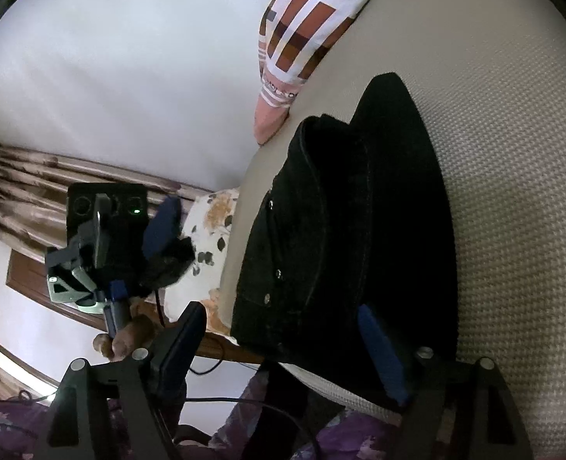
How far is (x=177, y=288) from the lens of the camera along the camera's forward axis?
0.946 metres

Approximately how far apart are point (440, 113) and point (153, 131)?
3.691 feet

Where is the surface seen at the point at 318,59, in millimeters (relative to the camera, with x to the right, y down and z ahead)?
(69, -328, 371)

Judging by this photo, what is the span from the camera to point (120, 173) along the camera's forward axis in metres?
1.179

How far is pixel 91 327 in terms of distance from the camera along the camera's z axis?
1034 mm

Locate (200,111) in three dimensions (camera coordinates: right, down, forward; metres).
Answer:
(-0.317, -0.464, 0.809)

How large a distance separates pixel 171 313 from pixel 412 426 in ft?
3.523

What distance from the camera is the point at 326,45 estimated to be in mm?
340

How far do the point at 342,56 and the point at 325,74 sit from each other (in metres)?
0.051

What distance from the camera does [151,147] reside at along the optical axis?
1.037 meters

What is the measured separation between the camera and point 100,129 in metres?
0.870

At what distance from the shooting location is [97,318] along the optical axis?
41.55 inches

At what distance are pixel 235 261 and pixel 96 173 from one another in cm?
119.7

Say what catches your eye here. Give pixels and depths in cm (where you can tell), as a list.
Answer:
- floral pillow (213, 226): 96.0 cm
- beige bed cover (516, 210)
- black pants (341, 230)

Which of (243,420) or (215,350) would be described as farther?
(215,350)

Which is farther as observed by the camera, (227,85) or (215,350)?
(215,350)

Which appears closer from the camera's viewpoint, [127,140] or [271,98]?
[271,98]

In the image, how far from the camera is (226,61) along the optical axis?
588mm
